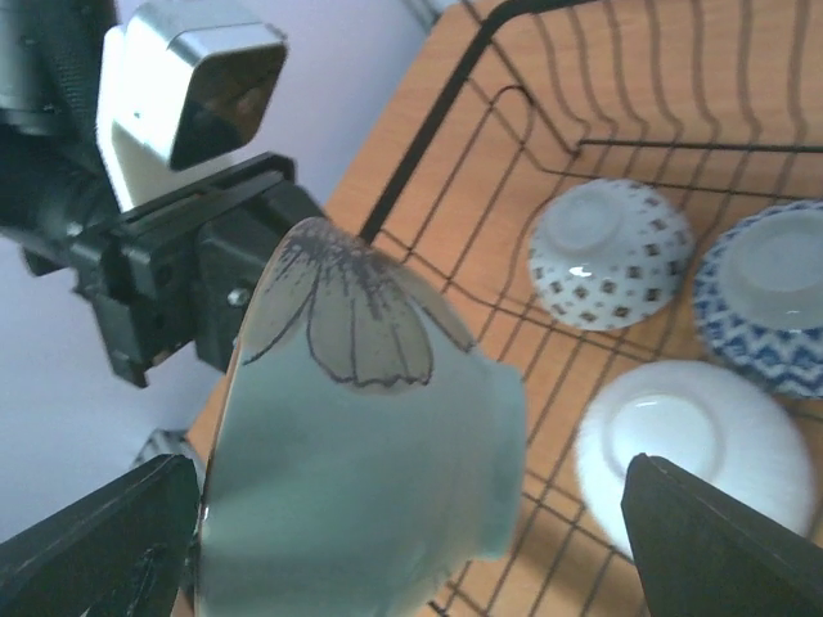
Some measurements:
What is the depth gap between the gripper fingertips and the dotted white bowl @ (610, 251), along the approach direction only?
(A) 0.468 m
(B) 0.240 m
(B) 0.240 m

Along the gripper's forward direction, how far do the fingertips have left to the blue-and-white bowl @ (759, 282)?
(A) 0.370 m
(B) 0.171 m
(C) 0.079 m
(D) 0.803 m
(B) 0.171 m

Relative to the hand, does the blue-and-white bowl @ (759, 282) fall on the left or right?
(A) left
(B) right
(B) right

Compared with the jaws, is the dotted white bowl @ (610, 251) on the left or the right?
(A) right
(B) left
(A) right

